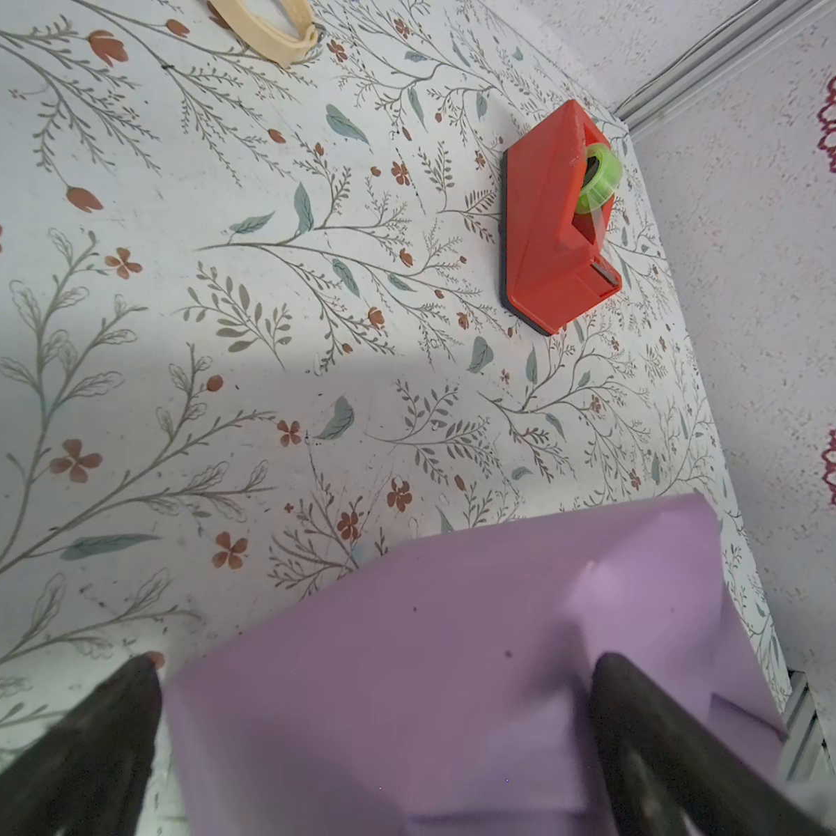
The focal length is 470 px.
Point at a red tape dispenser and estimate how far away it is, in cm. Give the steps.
Position in the image: (560, 166)
Opposite edges: (561, 106), (561, 328)
Size in pixels = 328 - 106 = 222 px
Actual size ~ 16.1 cm
Distance = focal length * actual size / size in pixels = 470 * 16.1 / 222 = 34.1 cm
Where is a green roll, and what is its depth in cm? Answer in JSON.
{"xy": [602, 181], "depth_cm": 33.8}
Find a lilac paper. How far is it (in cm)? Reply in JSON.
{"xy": [393, 712], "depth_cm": 8.2}
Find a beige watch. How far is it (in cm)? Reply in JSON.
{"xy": [262, 36], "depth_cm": 24.4}
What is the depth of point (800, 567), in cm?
57.7
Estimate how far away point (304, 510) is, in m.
0.21
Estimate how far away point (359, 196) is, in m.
0.28
